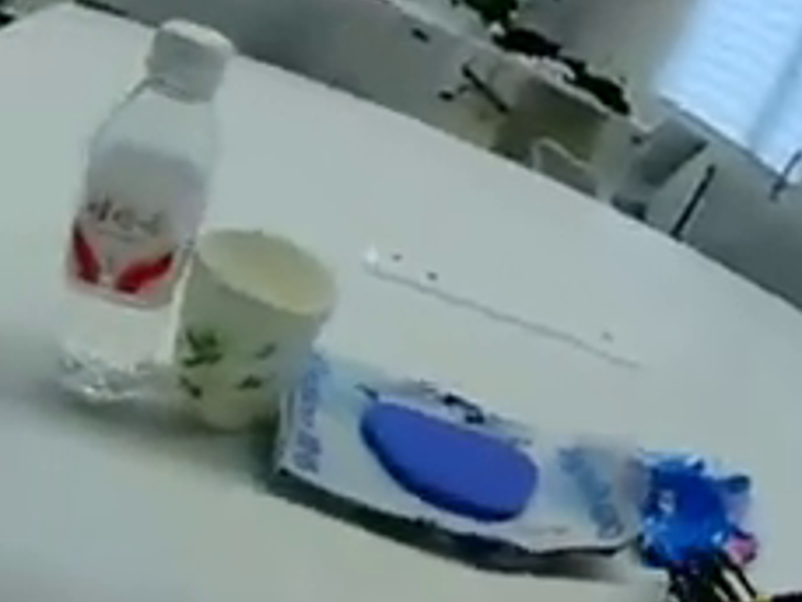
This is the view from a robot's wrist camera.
the white paper cup camera distance: 34.6 centimetres
object length the white paper cup: 9.8 centimetres
the white paper cup est. width: 6.3 centimetres
